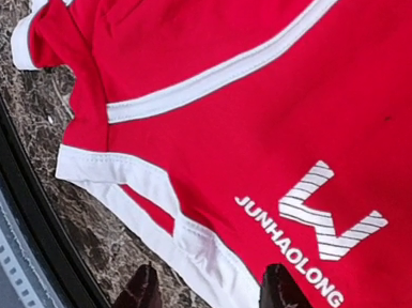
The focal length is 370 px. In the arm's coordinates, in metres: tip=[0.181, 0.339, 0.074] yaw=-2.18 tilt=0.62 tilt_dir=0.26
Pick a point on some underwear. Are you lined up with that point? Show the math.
Underwear: pixel (304, 70)
Going straight down, the gripper lands at: (276, 232)
Gap right in the image ≈ 0.011 m
Gap up in the image ≈ 0.064 m
Image right, in the arm's axes = (cos(yaw), sin(yaw)) = (cos(-2.18), sin(-2.18)) = (-0.572, -0.820)
Image up, in the arm's axes = (-sin(yaw), cos(yaw)) = (0.820, -0.572)
Move = gap right × image right + gap up × image up = 0.011 × (-0.572, -0.820) + 0.064 × (0.820, -0.572) = (0.046, -0.046) m
New position = tip + move = (0.181, 0.339) + (0.046, -0.046) = (0.227, 0.293) m
Length of the move = √(0.046² + (-0.046)²) = 0.065 m
Lined up (within 0.02 m)? 0.065 ≥ 0.02, so no
